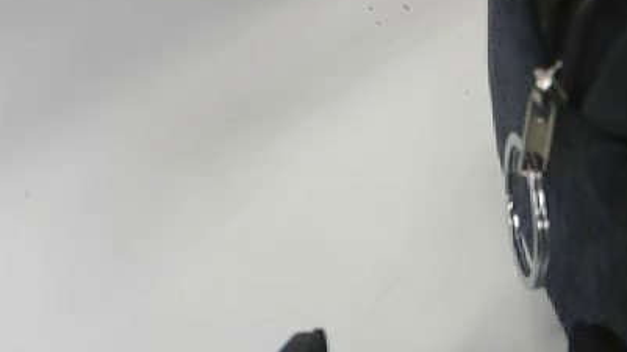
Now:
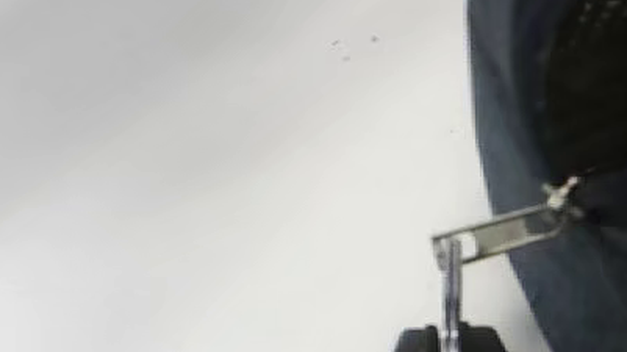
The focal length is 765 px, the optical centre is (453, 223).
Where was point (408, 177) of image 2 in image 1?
[436, 137]
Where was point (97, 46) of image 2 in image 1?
[163, 5]
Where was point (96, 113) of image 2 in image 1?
[156, 63]
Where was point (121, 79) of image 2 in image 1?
[181, 35]
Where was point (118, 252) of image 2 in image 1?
[167, 184]
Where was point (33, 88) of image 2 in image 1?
[102, 38]
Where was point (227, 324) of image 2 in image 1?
[260, 253]
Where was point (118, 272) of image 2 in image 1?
[165, 201]
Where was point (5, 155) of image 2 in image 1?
[72, 94]
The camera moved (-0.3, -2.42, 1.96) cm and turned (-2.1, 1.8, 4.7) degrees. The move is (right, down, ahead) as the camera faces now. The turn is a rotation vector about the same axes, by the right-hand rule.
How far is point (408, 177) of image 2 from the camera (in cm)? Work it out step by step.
Same point in image 1: (436, 137)
Lens distortion: small
With the camera's turn undone = (436, 137) rotated by (2.1, -1.8, -4.7) degrees = (404, 111)
Shift in y = 111 - 177 = -66 px
Pixels from centre = 111 - 223 = -112 px
Depth = (focal length · move down - pixels from centre · move ahead) / shift = (765 · (-2.42) - (-112) · 1.96) / (-66) = (-1851.3 - (-219.52)) / (-66) = -1631.78 / (-66) = 24.7 cm
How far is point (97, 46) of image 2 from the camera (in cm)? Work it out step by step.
Same point in image 1: (163, 5)
Lens distortion: small
With the camera's turn undone = (163, 5) rotated by (2.1, -1.8, -4.7) degrees = (113, -2)
Shift in y = -2 - 46 = -48 px
Pixels from centre = -2 - 223 = -225 px
Depth = (focal length · move down - pixels from centre · move ahead) / shift = (765 · (-2.42) - (-225) · 1.96) / (-48) = (-1851.3 - (-441)) / (-48) = -1410.3 / (-48) = 29.4 cm
